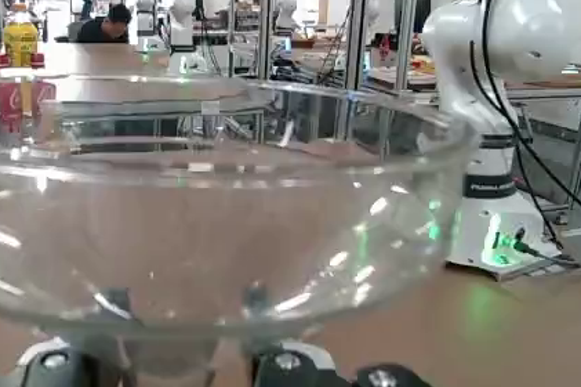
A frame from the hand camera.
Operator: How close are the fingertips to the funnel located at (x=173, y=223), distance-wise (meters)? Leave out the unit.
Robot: 0.076
